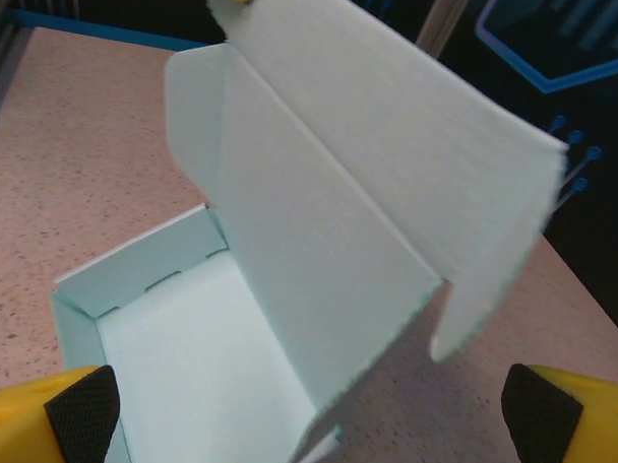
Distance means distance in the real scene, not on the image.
From pixel [352, 80] to pixel [450, 225] it is 48 millimetres.
Pixel [383, 240] and pixel [578, 386] are 54 millimetres apart.
Looking through the camera, pixel [182, 134] is about 215 millimetres away.
In this image, the depth of pixel [578, 386] is roughly 77 millimetres.
Of pixel [571, 183] and pixel [450, 225], the one nearer the lens is pixel [450, 225].
The distance between the lens and pixel [255, 93] is 161 millimetres.
Pixel [352, 80] has a depth from the camera of 108 millimetres.
Looking through the camera, pixel [383, 240] is about 110 millimetres away.
